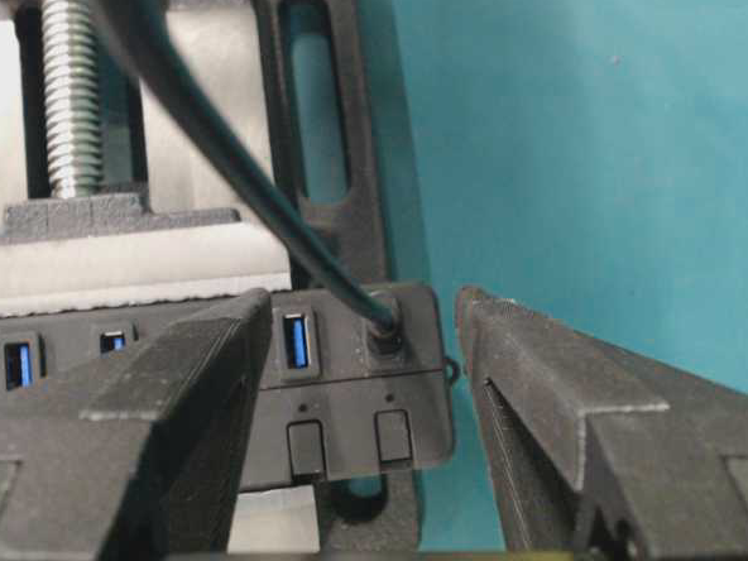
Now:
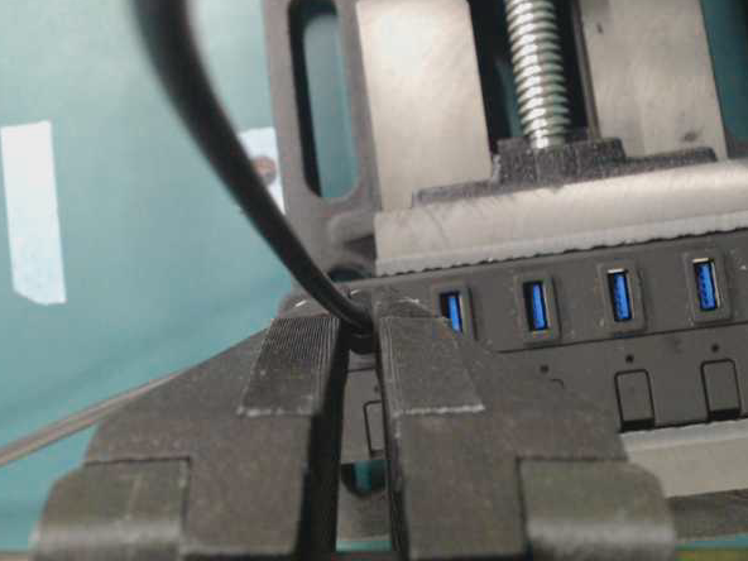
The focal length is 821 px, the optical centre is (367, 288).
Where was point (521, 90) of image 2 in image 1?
[50, 135]
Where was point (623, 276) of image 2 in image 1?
[121, 339]
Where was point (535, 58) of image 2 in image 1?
[67, 103]
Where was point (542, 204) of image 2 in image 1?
[43, 258]
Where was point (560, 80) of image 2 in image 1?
[94, 129]
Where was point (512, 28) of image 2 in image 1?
[47, 69]
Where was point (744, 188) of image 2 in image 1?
[258, 252]
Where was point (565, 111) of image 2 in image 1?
[96, 162]
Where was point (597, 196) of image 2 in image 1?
[102, 252]
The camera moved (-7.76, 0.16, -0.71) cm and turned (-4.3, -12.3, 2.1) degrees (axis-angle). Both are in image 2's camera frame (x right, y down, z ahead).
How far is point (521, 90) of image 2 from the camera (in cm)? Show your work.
In image 1: (50, 135)
Lens distortion: small
With the camera's turn undone = (50, 135) rotated by (4.3, 12.3, -2.1) degrees = (230, 89)
Shift in x = 230 − 521 = -291 px
Pixels from centre = 230 − 367 = -137 px
Depth = (focal length × move right − pixels from centre × move ahead) / shift = (821 × (-7.76) − (-137) × (-0.71)) / (-291) = (-6370.96 − 97.27) / (-291) = -6468.23 / (-291) = 22.2 cm
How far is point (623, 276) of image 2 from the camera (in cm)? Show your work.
In image 1: (121, 339)
Lens distortion: small
With the camera's turn undone = (121, 339) rotated by (4.3, 12.3, -2.1) degrees = (305, 282)
Shift in x = 305 − 623 = -318 px
Pixels from centre = 305 − 367 = -62 px
Depth = (focal length × move right − pixels from centre × move ahead) / shift = (821 × (-7.76) − (-62) × (-0.71)) / (-318) = (-6370.96 − 44.02) / (-318) = -6414.98 / (-318) = 20.2 cm
